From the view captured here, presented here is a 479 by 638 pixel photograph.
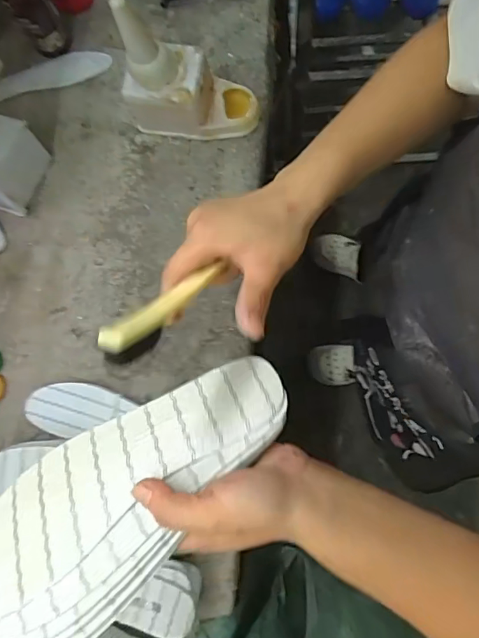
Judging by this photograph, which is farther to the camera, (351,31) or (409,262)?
(351,31)

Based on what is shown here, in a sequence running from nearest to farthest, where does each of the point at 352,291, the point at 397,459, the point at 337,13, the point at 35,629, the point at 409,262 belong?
the point at 35,629
the point at 409,262
the point at 397,459
the point at 337,13
the point at 352,291

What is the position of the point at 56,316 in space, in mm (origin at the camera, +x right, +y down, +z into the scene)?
(-280, -9, 782)

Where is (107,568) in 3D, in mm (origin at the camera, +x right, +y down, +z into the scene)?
(-80, 153, 335)

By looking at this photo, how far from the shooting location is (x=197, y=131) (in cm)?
77.6

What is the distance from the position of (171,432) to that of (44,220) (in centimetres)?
56.5

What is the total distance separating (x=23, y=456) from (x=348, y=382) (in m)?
0.872

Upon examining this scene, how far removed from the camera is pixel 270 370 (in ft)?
1.243

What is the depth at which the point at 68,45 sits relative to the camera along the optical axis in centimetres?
78.9

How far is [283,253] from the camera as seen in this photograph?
328 millimetres

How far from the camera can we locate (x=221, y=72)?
32.33 inches

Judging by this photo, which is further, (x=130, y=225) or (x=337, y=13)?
(x=337, y=13)

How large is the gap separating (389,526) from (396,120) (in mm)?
296

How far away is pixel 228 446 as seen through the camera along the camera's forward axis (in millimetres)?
358

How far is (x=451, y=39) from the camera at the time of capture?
33.0 cm

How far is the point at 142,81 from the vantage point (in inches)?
26.81

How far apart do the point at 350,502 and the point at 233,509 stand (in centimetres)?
8.3

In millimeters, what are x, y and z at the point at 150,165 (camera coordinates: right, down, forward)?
(-150, -263, 799)

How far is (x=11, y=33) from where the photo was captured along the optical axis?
767 mm

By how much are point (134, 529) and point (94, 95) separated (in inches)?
28.33

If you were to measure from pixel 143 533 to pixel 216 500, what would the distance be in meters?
0.056

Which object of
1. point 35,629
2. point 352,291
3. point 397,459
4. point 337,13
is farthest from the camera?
point 352,291

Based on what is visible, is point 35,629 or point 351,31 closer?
point 35,629
